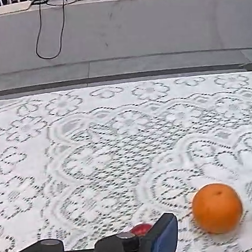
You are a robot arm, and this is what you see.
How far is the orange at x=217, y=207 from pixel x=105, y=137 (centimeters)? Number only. 21.0
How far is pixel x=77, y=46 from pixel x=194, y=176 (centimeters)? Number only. 145.4
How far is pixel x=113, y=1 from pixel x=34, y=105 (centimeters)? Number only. 120.5
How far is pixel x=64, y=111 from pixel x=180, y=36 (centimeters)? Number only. 133.0
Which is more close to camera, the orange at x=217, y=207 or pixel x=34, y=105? orange at x=217, y=207
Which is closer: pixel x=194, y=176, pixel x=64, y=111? pixel x=194, y=176
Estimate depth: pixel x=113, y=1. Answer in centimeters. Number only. 162.2
